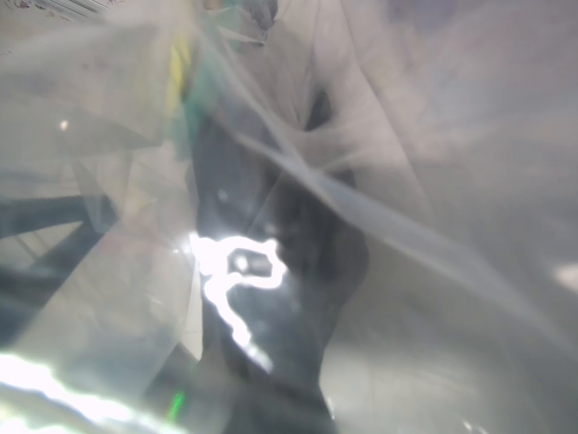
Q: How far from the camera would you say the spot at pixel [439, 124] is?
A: 9.6 cm.
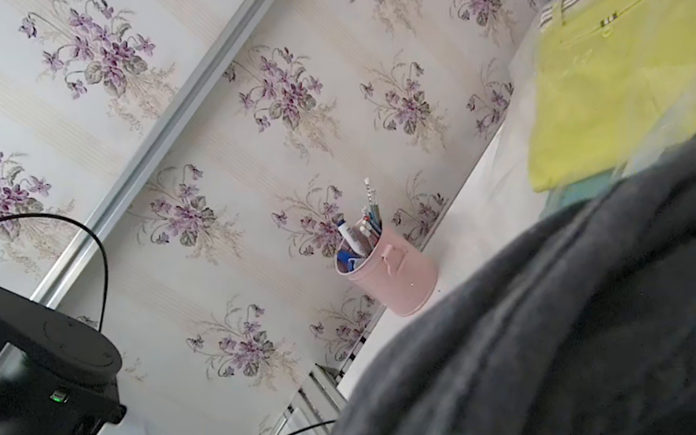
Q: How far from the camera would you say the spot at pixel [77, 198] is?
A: 70.1 cm.
